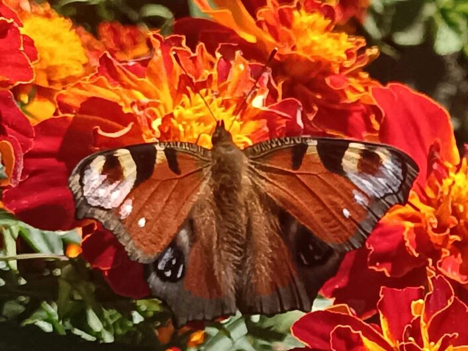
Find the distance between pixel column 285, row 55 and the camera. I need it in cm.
18.3 cm
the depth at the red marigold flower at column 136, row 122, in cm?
16.6 cm
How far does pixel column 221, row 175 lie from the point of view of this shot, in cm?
16.3 cm
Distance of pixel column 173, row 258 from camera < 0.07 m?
No
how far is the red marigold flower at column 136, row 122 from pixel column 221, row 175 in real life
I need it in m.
0.016 m
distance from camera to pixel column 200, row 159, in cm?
16.3 cm
